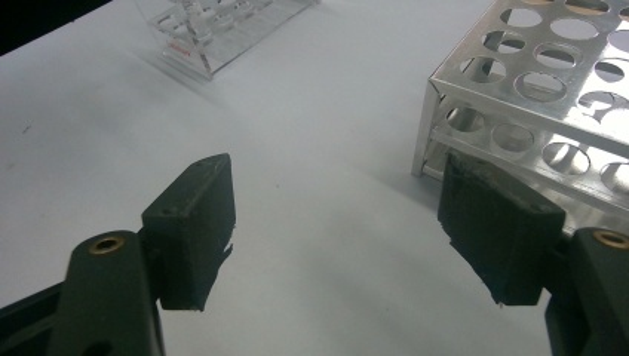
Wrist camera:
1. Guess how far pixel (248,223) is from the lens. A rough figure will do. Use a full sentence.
The camera is separated from pixel (248,223) by 0.19 m.
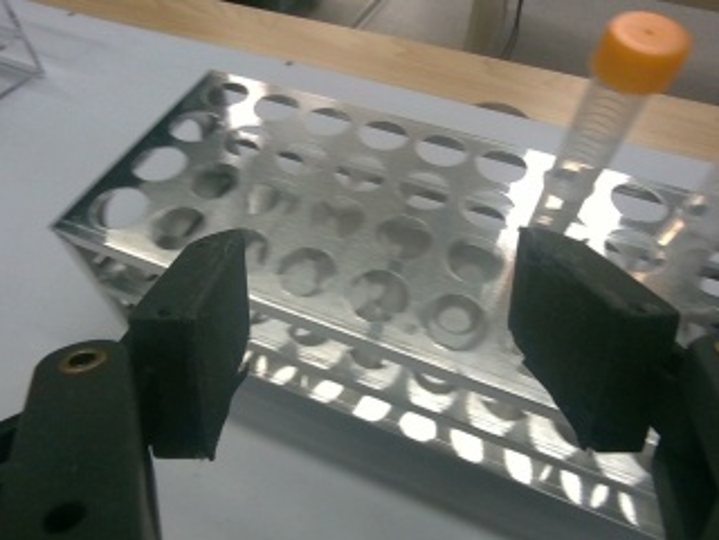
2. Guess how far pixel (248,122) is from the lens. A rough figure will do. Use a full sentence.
The camera is separated from pixel (248,122) by 0.19 m.
